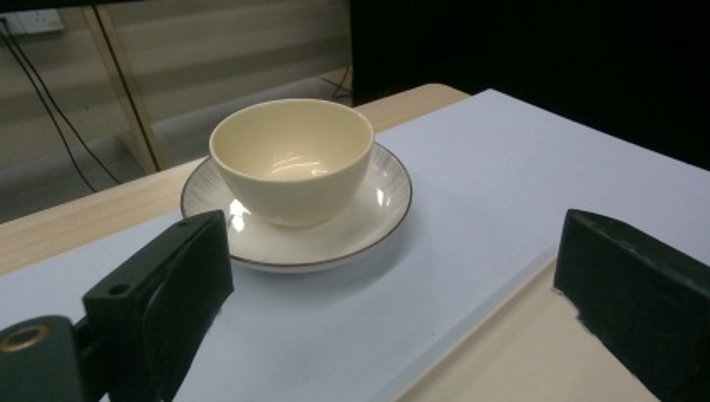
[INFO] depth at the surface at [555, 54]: 77.0 cm.
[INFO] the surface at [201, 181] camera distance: 30.0 cm.
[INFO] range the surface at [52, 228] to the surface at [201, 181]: 14.7 cm.
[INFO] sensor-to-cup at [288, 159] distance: 33.8 cm.
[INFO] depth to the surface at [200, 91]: 135.0 cm.
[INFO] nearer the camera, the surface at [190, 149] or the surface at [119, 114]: The surface at [119, 114].
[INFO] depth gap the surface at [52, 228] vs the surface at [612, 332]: 24.3 cm.
